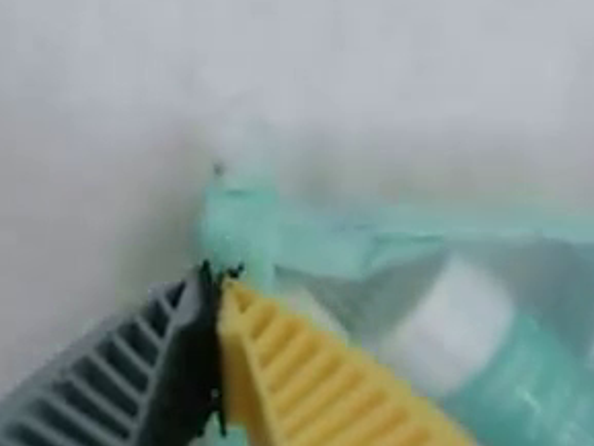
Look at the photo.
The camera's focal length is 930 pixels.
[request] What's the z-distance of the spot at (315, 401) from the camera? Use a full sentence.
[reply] Relative to the camera, the spot at (315, 401) sits at a depth of 4.2 inches.
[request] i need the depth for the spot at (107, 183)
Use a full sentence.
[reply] From the viewpoint of this photo, the spot at (107, 183) is 5.7 inches away.
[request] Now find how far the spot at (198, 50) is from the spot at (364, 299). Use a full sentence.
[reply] The spot at (364, 299) and the spot at (198, 50) are 1.8 inches apart.
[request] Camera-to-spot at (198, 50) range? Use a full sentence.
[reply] From the look of it, the spot at (198, 50) is 5.6 inches from the camera.
